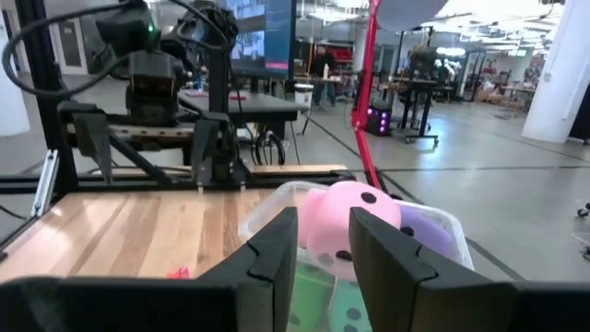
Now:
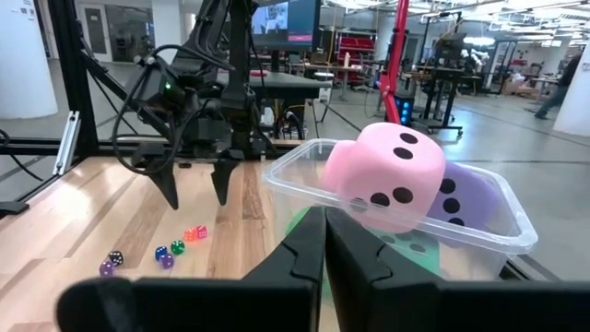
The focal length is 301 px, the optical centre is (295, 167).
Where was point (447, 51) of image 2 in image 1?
[421, 63]
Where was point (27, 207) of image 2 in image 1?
[5, 255]
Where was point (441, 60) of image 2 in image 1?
[415, 71]
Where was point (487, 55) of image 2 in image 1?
[459, 65]
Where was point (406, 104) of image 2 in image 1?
[384, 114]
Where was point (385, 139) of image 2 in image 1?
[348, 199]
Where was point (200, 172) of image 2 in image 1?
[181, 206]
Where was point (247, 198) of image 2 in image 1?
[227, 233]
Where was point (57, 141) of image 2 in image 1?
[34, 179]
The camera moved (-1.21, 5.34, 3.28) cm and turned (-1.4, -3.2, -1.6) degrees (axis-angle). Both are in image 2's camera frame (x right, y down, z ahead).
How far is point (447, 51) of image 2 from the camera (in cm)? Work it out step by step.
Same point in image 1: (421, 63)
Lens distortion: small
With the camera's turn undone = (421, 63) rotated by (1.4, 3.2, 1.6) degrees = (446, 56)
Disparity in y = 56 - 51 = 5 px, too small to triangulate
Depth by eye ≈ 381.1 cm
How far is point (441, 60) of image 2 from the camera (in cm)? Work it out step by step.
Same point in image 1: (415, 71)
Lens distortion: small
With the camera's turn undone = (415, 71) rotated by (1.4, 3.2, 1.6) degrees = (439, 64)
Disparity in y = 64 - 60 = 4 px, too small to triangulate
Depth by eye ≈ 392.3 cm
